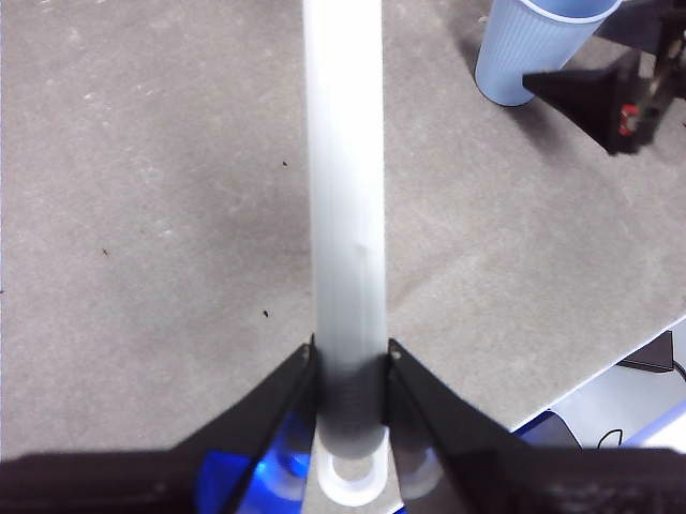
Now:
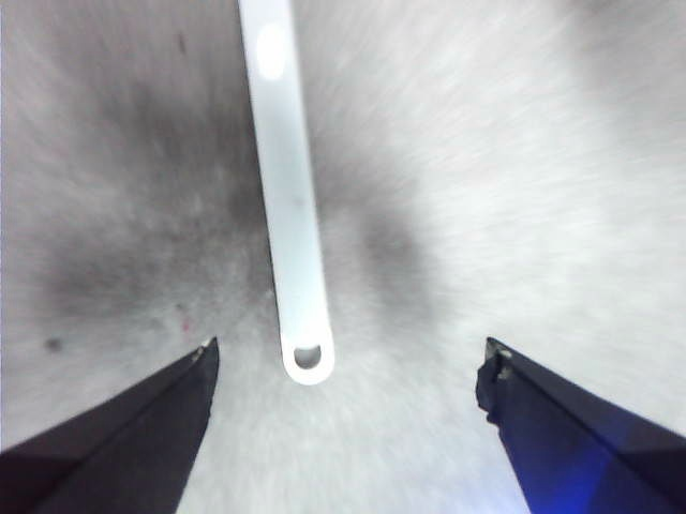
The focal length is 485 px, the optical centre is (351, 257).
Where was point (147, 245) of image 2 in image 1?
[294, 259]
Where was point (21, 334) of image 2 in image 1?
[250, 312]
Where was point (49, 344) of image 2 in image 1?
[263, 313]
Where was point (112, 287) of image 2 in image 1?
[283, 282]
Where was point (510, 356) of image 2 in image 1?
on the gripper
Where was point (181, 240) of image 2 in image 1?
[309, 252]
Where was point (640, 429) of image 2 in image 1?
on the gripper
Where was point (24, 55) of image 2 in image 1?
[218, 188]
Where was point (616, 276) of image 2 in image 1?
[563, 210]
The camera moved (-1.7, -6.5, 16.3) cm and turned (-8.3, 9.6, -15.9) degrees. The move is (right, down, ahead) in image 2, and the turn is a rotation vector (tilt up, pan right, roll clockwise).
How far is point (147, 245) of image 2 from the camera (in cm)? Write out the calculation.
In image 1: (294, 259)
Lens distortion: small
Corrected for the turn = (294, 259) rotated by (8.3, -9.6, 15.9) degrees = (221, 160)
Shift in y = 160 - 245 = -85 px
Pixels from centre = 160 - 257 = -97 px
Depth = (focal length * move down - pixels from centre * move ahead) / shift = (485 * (-6.5) - (-97) * 16.3) / (-85) = (-3152.5 - (-1581.1)) / (-85) = -1571.4 / (-85) = 18.5 cm
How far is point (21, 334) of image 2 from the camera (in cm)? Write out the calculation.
In image 1: (250, 312)
Lens distortion: small
Corrected for the turn = (250, 312) rotated by (8.3, -9.6, 15.9) degrees = (160, 200)
Shift in x = 160 - 21 = 139 px
Pixels from centre = 160 - 351 = -191 px
Depth = (focal length * move right - pixels from centre * move ahead) / shift = (485 * (-1.7) - (-191) * 16.3) / 139 = (-824.5 - (-3113.3)) / 139 = 2288.8 / 139 = 16.5 cm
